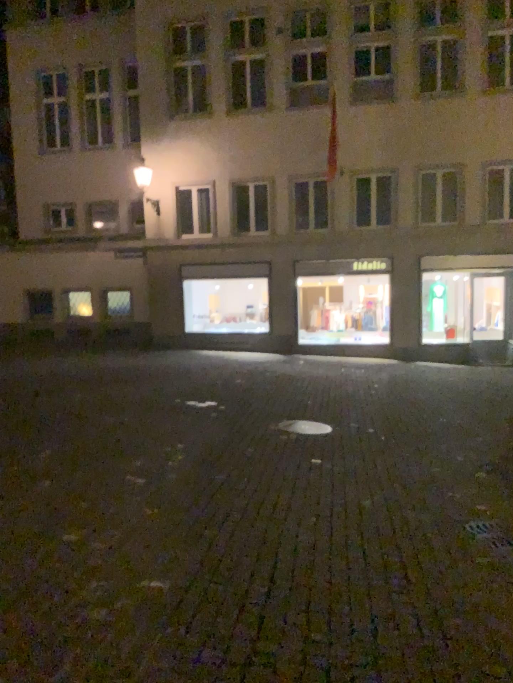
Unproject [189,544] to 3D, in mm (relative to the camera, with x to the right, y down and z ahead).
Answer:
(-439, 1407, 3826)

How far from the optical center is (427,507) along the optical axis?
4.74 m

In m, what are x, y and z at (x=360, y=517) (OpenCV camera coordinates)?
(0.82, 1.43, 4.46)

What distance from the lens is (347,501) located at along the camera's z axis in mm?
4828

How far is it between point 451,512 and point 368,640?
6.96 feet

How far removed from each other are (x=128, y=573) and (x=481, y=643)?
193cm

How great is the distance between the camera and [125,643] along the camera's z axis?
2688 millimetres

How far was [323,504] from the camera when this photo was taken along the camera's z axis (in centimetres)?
475

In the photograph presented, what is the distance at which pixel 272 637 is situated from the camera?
2.79 meters

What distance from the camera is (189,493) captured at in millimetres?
4875

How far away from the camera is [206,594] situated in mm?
3162

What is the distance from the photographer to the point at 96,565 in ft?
11.3

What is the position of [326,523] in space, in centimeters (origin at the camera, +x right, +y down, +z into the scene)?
(53, 143, 433)

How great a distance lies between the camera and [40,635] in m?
2.71
